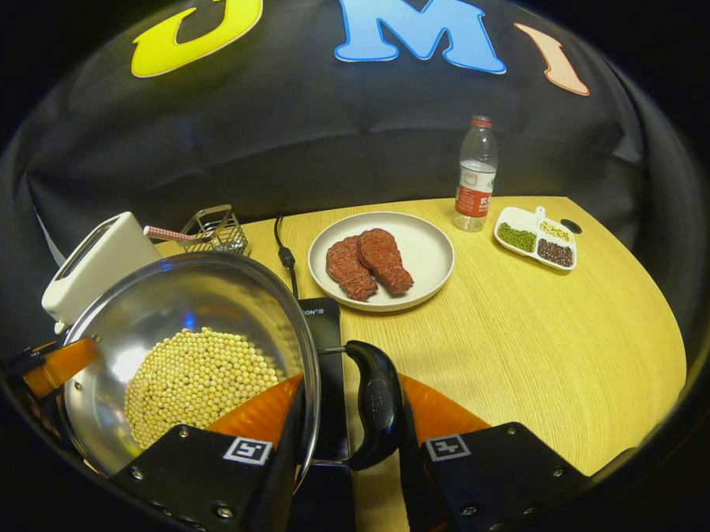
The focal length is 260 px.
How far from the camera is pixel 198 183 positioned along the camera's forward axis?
1.322ft

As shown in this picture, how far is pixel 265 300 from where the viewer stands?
6.84 inches

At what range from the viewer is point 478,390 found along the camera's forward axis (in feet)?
0.685

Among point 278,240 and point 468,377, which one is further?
point 278,240

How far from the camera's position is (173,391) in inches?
5.62

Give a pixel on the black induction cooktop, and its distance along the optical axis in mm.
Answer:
(326, 331), 214 mm

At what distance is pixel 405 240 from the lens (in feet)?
1.316

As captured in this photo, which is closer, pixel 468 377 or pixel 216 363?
pixel 216 363

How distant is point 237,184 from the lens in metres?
0.430

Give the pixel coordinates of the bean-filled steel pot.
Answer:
(185, 355)

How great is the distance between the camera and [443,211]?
478 millimetres

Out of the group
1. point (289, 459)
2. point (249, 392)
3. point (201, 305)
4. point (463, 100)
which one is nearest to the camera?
point (289, 459)

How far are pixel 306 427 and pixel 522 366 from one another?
256 mm

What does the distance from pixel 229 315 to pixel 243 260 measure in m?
0.066

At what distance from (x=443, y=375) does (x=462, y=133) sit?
0.487m

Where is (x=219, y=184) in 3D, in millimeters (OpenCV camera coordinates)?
(-263, -186, 419)

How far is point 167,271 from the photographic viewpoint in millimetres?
189

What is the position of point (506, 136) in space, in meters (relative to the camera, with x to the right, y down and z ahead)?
(0.333, -0.322, 0.402)

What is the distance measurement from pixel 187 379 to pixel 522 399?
0.328 meters
